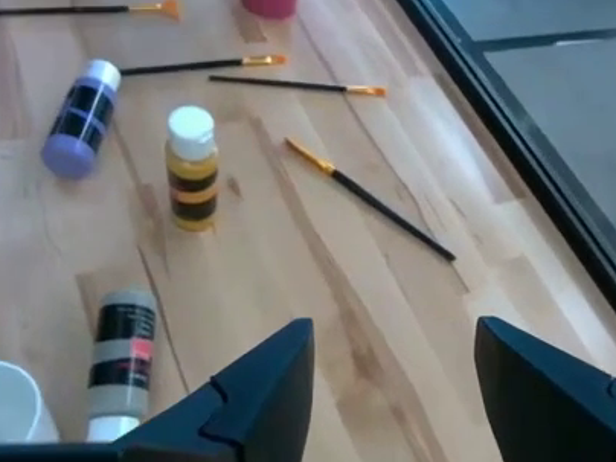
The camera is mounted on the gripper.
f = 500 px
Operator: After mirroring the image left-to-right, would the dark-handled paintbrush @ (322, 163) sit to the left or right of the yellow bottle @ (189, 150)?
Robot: left
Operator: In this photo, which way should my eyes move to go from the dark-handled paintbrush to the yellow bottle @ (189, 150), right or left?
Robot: left
